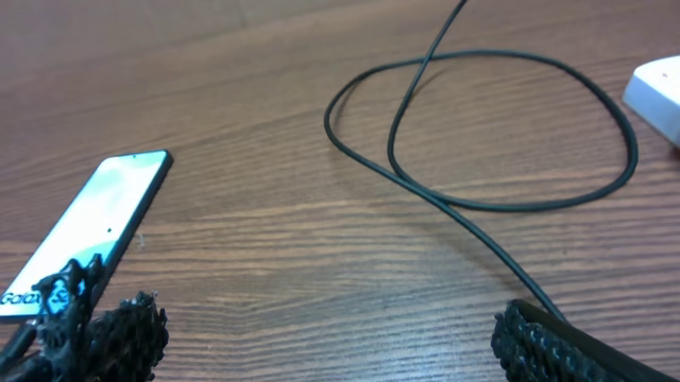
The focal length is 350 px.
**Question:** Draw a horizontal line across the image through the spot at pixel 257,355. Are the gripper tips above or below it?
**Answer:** The gripper tips appear above the spot at pixel 257,355 in the image.

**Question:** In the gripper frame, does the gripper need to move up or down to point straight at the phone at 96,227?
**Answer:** Shift down.

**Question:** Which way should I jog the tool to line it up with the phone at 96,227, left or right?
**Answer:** Going by the photo, left.

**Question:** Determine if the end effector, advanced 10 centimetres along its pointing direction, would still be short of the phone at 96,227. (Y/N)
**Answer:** Y

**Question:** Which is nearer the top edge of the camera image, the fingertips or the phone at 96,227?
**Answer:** The phone at 96,227 is nearer the top of the camera image than the fingertips.

